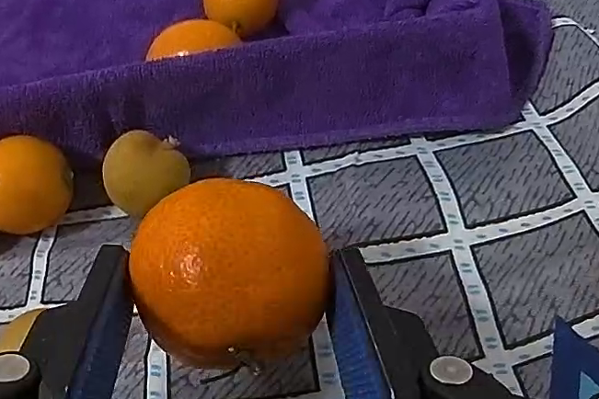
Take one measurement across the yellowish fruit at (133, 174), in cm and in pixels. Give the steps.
Physical span ≈ 2.6 cm
Edge pixels: (107, 194), (175, 144)
Span in pixels = √((175 − 107)² + (194 − 144)²) = 84 px
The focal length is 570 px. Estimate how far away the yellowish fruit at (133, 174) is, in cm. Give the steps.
Depth = focal length × physical span / span in pixels = 570 × 2.6 / 84 = 17.6 cm
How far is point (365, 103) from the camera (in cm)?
17.4
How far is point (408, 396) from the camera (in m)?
0.07
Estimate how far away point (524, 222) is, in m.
0.14
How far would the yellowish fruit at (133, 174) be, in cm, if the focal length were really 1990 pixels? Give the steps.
Depth = focal length × physical span / span in pixels = 1990 × 2.6 / 84 = 61.6 cm
